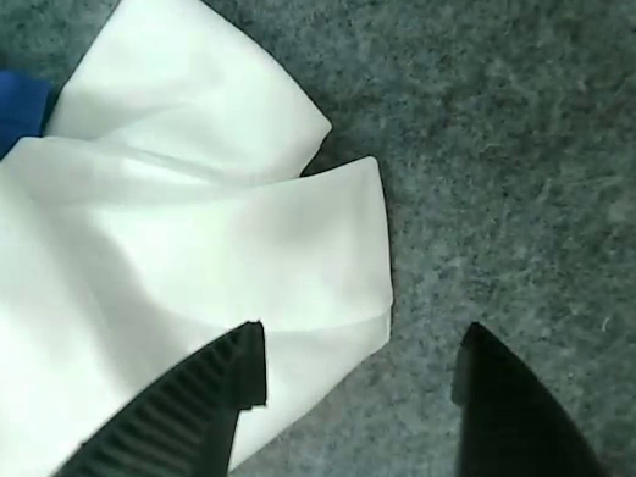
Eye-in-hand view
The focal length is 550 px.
Input: what depth is the white shirt at x=156, y=259 at
(Unit: inches) Answer in a sentence.
Output: The white shirt at x=156, y=259 is at a depth of 5.4 in.
Input: Report the depth value at the point at x=534, y=236. (Unit: inches) Answer in a sentence.
Output: The camera sees the point at x=534, y=236 at a depth of 6.8 in.
Input: How far would I have to move to get from the point at x=534, y=236 to the white shirt at x=156, y=259 in a straight line? (Unit: inches) Answer in a sentence.
Output: Between the point at x=534, y=236 and the white shirt at x=156, y=259, the distance is 4.5 in.
Input: What is the depth value of the point at x=418, y=409? (Unit: inches) Answer in a sentence.
Output: From the viewpoint of this photo, the point at x=418, y=409 is 7.4 in away.
Input: How far does the camera sit from the point at x=149, y=112? (Unit: inches) Answer in a sentence.
Output: The scene depth at the point at x=149, y=112 is 5.9 in.
Input: Camera distance of the point at x=16, y=425? (Unit: inches) Answer in a sentence.
Output: Measured from the camera, the point at x=16, y=425 is 5.2 in away.
Input: Depth-wise, which is further back, the point at x=298, y=465 or the point at x=538, y=29? Answer in a sentence.
Output: Ranking the point at x=298, y=465 and the point at x=538, y=29 by depth, the farther comes out as the point at x=298, y=465.
Input: Estimate the distance between the camera and the point at x=468, y=287. (Unit: inches) Answer in a sentence.
Output: The depth of the point at x=468, y=287 is 7.0 in.
